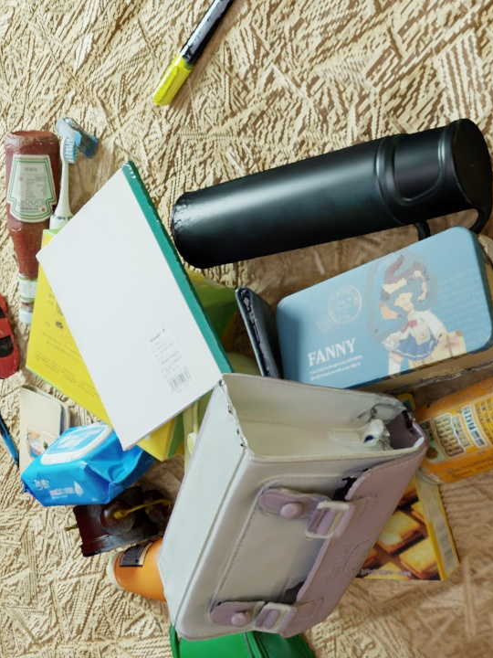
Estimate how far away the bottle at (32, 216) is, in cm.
88.9
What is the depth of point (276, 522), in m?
0.56
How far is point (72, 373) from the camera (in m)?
0.77
